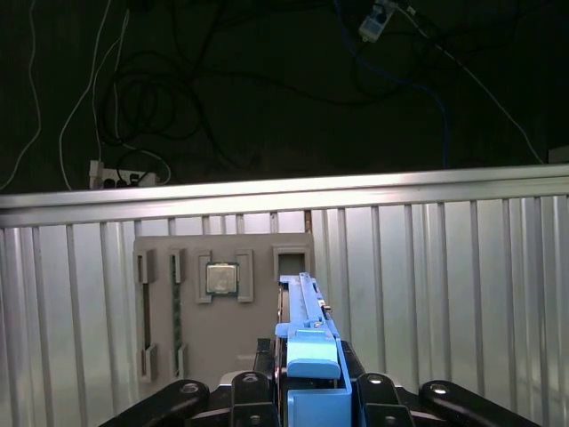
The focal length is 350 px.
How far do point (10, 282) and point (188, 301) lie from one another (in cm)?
21.0

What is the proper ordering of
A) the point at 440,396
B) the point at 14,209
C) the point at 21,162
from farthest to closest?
1. the point at 21,162
2. the point at 14,209
3. the point at 440,396

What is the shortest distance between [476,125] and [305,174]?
25.82 inches

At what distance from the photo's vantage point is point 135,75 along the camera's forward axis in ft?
3.987

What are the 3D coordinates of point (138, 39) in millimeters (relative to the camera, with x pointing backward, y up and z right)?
(-1211, 622, -509)

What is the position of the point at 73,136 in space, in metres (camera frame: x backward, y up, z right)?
(-1.219, 0.286, -0.740)

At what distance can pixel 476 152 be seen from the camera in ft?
4.190

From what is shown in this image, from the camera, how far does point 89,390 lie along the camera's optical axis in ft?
1.342

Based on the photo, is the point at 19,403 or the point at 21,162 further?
the point at 21,162

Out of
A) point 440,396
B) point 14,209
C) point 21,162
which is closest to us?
point 440,396

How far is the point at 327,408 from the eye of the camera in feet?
0.364

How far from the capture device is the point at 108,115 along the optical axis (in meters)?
1.218

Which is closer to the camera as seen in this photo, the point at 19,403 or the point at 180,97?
the point at 19,403

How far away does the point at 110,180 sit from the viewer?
3.936 ft

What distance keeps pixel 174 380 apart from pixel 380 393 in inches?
13.55

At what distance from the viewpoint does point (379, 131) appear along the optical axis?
4.126 feet

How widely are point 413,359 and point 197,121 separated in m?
1.058

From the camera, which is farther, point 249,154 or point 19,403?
point 249,154

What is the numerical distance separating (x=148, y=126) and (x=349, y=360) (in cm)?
125.6

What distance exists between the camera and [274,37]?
1.223m

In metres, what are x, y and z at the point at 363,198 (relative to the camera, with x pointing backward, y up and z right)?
(-0.414, 0.023, 0.092)

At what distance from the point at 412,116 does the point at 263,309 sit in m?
1.092

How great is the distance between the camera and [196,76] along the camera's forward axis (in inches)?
48.00
